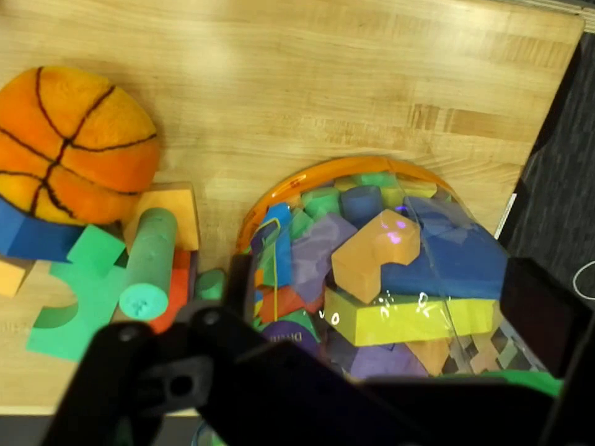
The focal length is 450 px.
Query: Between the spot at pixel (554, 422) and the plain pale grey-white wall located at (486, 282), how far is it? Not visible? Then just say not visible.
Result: not visible
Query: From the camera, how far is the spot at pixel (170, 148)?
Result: 46.6 centimetres
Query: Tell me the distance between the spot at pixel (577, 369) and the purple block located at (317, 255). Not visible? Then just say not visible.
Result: 31.0 centimetres
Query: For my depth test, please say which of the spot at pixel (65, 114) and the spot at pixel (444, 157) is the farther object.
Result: the spot at pixel (444, 157)
